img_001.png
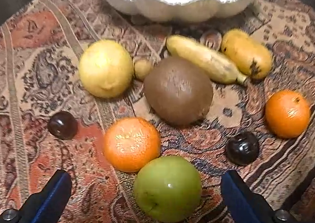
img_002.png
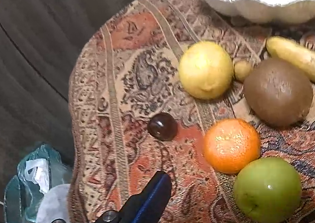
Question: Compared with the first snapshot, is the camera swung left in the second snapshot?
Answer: yes

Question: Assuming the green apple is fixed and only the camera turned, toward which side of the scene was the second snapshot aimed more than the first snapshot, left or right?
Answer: left

